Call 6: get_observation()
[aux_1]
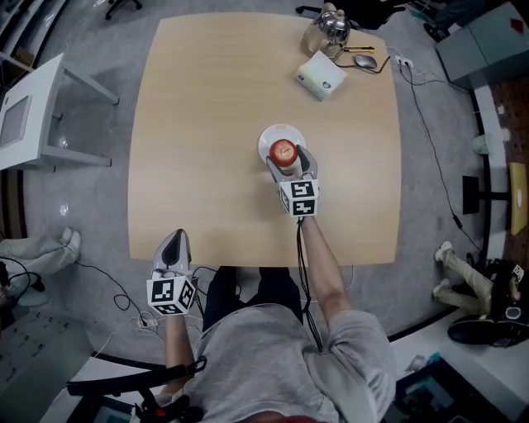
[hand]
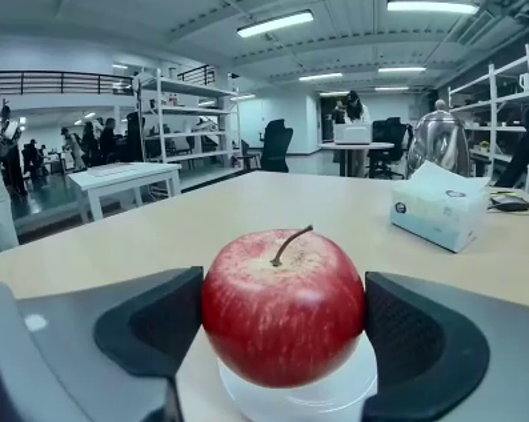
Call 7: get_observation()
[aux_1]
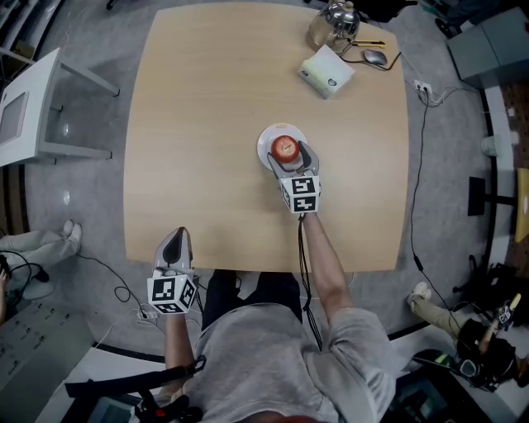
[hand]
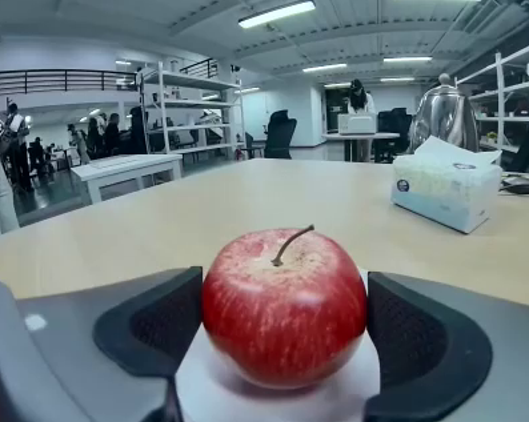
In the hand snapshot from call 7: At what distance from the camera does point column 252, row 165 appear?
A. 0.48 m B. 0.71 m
B
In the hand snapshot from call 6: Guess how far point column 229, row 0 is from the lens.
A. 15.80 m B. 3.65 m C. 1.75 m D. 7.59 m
C
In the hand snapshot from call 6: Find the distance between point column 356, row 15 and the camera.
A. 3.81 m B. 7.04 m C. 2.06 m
C
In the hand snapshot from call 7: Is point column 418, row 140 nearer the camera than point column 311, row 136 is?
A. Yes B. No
A
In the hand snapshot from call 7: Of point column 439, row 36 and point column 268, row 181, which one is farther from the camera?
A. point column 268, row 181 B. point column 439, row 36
B
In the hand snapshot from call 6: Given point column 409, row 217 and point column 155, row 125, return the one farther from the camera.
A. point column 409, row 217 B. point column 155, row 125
B
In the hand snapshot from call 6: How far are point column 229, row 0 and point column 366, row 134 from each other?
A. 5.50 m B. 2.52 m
B
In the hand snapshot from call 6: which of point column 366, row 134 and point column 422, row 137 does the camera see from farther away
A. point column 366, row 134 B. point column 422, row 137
A
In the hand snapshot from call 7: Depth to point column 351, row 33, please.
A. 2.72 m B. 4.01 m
A
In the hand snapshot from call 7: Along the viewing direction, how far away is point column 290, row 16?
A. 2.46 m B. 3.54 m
A
